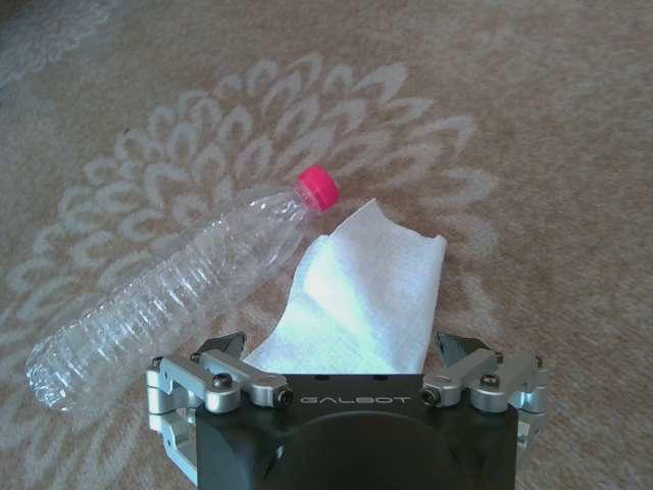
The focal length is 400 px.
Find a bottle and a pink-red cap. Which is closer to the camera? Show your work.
Bottle: at (80, 368), depth ≈ 23.9 cm
Pink-red cap: at (318, 188), depth ≈ 27.9 cm
Comparison: 23.9 < 27.9
Answer: bottle
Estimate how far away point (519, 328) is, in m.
0.229
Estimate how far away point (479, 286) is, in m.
0.248
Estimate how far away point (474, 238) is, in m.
0.265
